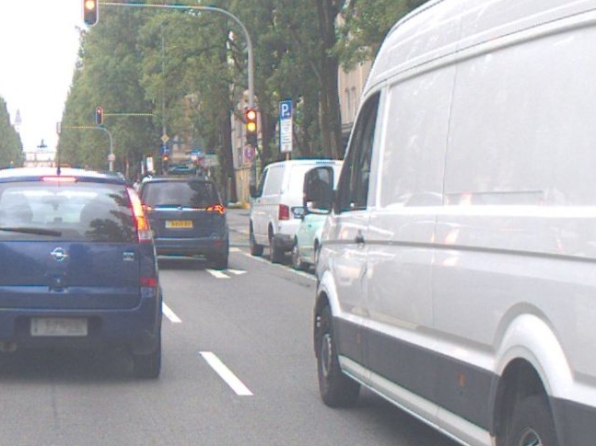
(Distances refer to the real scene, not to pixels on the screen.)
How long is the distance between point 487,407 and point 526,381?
353 millimetres

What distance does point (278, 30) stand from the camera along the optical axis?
5127 cm

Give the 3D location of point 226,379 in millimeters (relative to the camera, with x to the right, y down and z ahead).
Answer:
(-560, 1153, 11596)

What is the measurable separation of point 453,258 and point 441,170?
58cm

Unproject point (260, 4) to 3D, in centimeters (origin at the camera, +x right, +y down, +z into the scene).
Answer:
(-144, -800, 5711)

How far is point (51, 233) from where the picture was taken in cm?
1114

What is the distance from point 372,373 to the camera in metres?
9.34

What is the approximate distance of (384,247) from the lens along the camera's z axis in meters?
8.95

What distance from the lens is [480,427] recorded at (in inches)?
280

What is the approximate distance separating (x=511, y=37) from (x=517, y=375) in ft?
4.76

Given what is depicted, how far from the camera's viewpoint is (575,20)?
619 cm

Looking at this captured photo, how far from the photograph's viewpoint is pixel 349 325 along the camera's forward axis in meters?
10.2

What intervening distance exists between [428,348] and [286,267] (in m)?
19.4

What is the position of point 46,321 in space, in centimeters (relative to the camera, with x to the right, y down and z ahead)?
(-190, 72, 1118)

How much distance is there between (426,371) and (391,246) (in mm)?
1022

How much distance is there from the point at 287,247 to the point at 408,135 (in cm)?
2107

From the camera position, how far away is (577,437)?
5.84 meters

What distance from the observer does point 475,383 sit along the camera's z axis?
7.13 m
